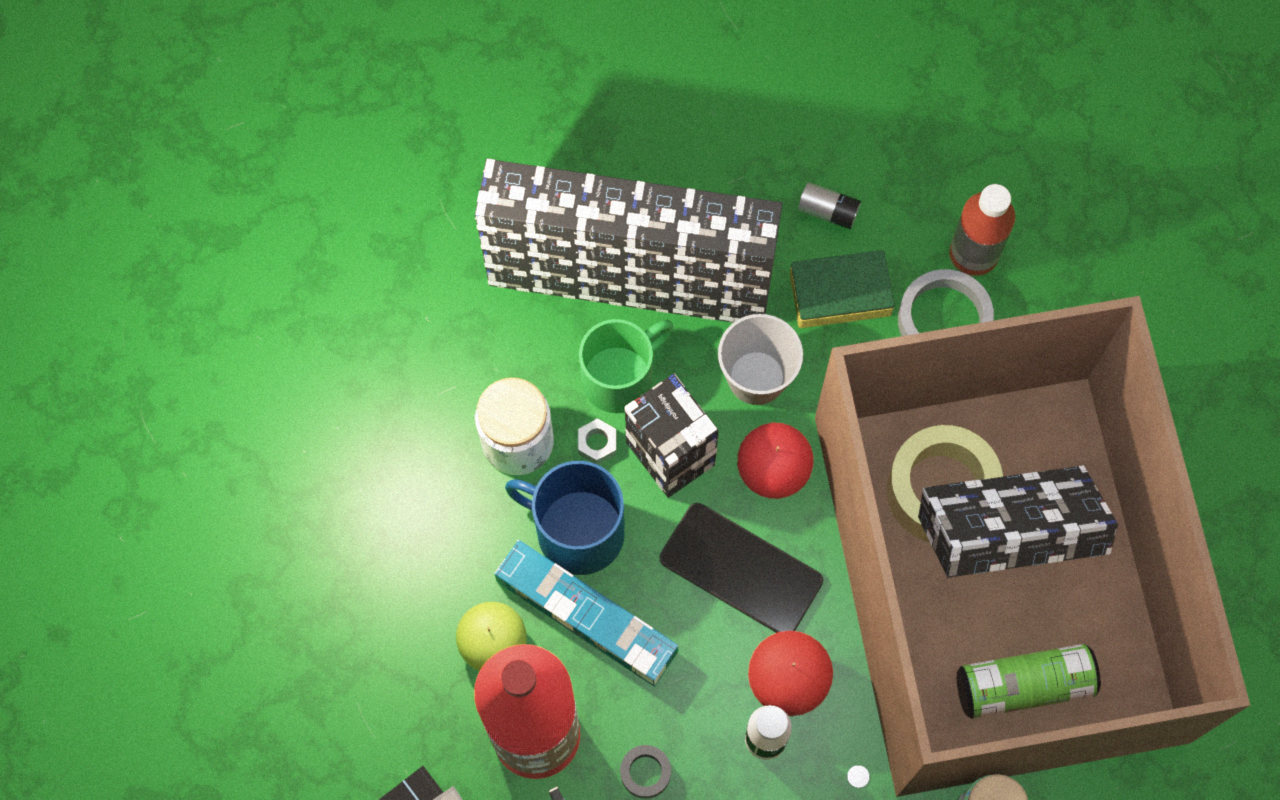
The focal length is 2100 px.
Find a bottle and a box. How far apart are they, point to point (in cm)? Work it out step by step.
Bottle: pixel (528, 710), depth ≈ 183.5 cm
Box: pixel (586, 613), depth ≈ 210.1 cm
Difference across the image ≈ 7.3 cm
Depth difference = 210.1 - 183.5 = 26.6 cm
Straight-line distance = √(difference across the image² + depth difference²) = √(7.3² + 26.6²) = 27.6 cm
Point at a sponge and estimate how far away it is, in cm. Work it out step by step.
Pixel: (841, 289)
Edges: (793, 295), (889, 282)
Size in the image = √((889 - 793)² + (295 - 282)²) = 97 px
Real size ≈ 10.3 cm
Depth = focal length · real size / size in the image = 2100 · 10.3 / 97 = 223.0 cm
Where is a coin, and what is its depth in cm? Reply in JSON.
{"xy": [858, 776], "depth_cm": 208.4}
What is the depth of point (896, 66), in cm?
233.0
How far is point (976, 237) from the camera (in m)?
2.16
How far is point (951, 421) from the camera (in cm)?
219.8
